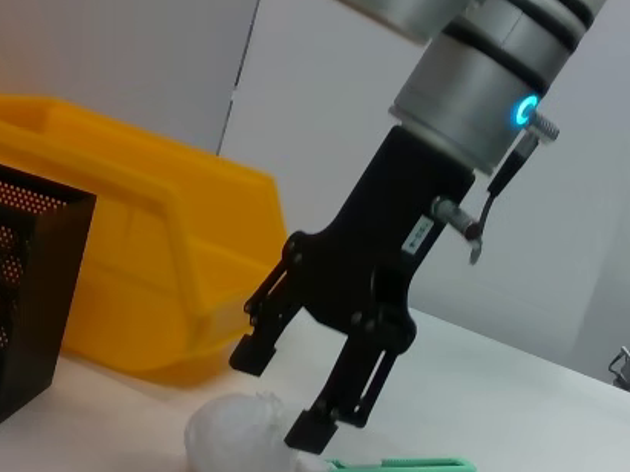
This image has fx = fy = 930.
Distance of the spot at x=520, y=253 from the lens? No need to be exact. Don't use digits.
Ninety centimetres

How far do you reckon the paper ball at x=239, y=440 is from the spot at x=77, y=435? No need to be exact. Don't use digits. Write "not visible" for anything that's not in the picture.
Nine centimetres

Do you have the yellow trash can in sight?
Yes

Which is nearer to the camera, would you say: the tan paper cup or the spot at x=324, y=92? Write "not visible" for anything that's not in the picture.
not visible

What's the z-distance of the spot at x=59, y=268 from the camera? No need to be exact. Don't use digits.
Forty-six centimetres

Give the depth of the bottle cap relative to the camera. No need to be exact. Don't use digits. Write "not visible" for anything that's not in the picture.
not visible

